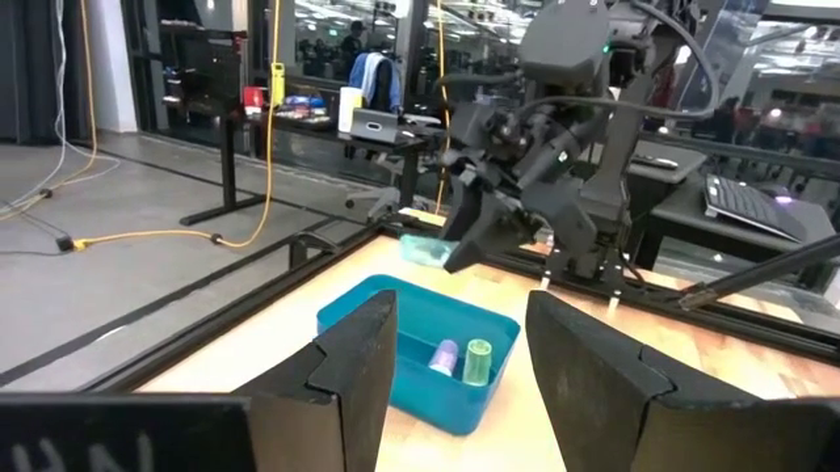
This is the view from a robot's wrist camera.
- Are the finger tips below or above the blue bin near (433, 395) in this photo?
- Above
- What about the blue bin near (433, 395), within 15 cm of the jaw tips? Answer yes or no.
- No
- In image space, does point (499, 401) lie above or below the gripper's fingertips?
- Below
